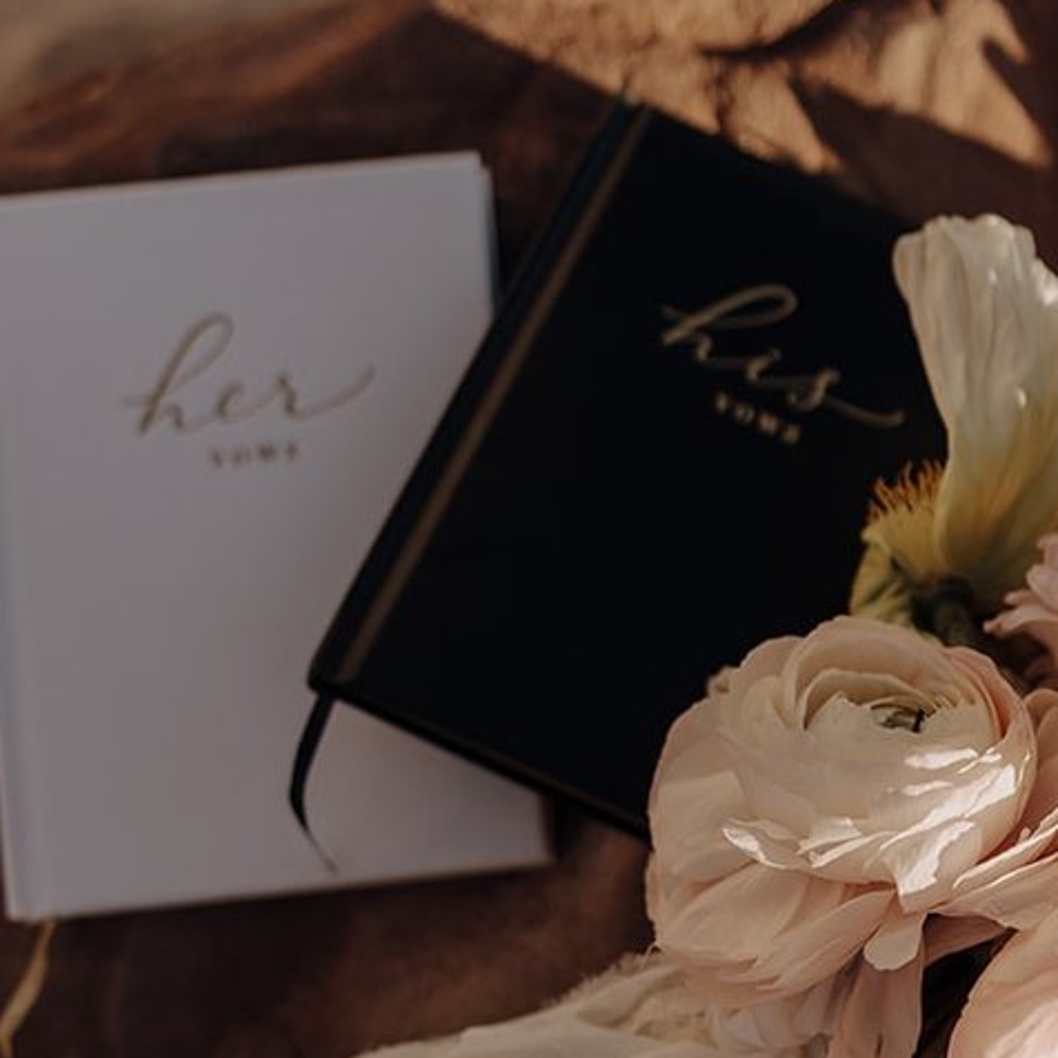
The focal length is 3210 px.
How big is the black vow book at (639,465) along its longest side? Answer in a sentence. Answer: The true length of the black vow book at (639,465), not its pixel size, is 14 cm.
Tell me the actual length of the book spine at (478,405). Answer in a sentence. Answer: The real-world length of the book spine at (478,405) comes to approximately 13 cm.
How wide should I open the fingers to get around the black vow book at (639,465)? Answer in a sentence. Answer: For the black vow book at (639,465), the width is 9 cm.
